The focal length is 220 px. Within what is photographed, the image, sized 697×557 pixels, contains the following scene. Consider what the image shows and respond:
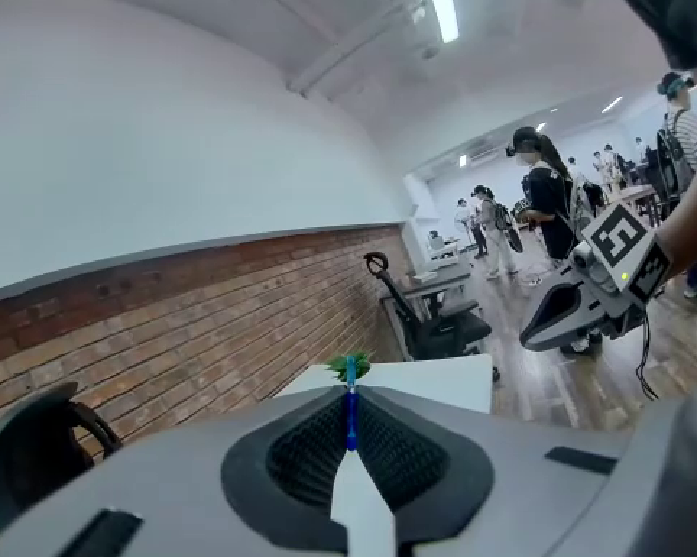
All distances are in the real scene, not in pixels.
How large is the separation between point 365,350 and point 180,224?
1.39m

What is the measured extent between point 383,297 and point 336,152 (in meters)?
1.45

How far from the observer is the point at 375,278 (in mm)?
2065

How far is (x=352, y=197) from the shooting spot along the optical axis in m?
1.86

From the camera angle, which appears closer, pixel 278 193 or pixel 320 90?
pixel 278 193

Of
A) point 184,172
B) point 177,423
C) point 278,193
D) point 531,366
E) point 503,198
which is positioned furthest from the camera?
point 503,198

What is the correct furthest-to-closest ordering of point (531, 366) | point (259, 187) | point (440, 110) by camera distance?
point (440, 110) → point (531, 366) → point (259, 187)

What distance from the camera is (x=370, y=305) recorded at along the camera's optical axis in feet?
6.06

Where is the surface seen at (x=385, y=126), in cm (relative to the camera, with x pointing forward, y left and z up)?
(295.6, -57.4, 235.5)

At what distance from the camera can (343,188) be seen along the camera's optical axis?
70.40 inches

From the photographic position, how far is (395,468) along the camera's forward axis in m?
0.07

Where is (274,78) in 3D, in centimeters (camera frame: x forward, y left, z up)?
(142.8, 63.7, 171.8)

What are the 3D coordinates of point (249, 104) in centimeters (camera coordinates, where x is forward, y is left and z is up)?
(111.7, 63.9, 112.4)

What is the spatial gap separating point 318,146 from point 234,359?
1.70 metres

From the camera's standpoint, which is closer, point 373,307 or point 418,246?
point 373,307

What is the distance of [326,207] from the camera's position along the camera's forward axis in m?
1.47

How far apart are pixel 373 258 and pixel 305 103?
5.438ft

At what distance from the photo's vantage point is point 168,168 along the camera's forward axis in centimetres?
65.6

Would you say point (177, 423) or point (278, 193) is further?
point (278, 193)

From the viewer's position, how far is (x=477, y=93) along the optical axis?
2240mm

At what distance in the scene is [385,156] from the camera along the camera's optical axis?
3.10 metres

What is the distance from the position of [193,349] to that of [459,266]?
6.814 ft

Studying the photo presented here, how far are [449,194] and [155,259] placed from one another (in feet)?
18.91
